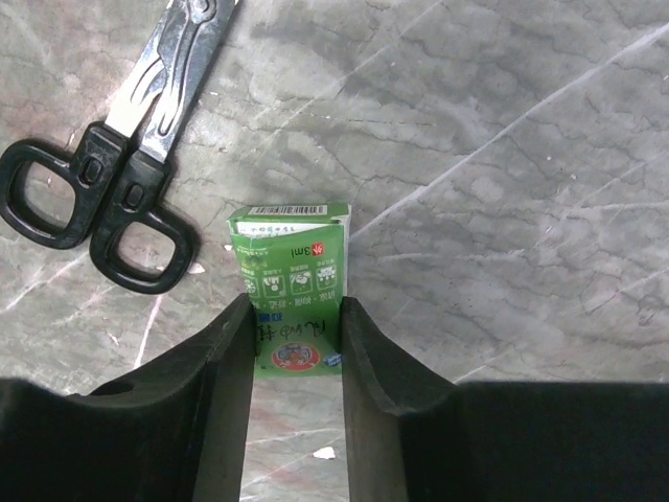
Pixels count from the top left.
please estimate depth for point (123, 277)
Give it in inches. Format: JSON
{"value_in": 5.8}
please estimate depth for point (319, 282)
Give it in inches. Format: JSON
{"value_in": 5.1}
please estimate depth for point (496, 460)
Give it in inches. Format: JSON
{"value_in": 1.2}
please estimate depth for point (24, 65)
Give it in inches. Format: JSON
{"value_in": 4.7}
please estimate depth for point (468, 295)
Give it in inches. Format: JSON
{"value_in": 6.2}
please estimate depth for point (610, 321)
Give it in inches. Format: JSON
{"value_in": 6.5}
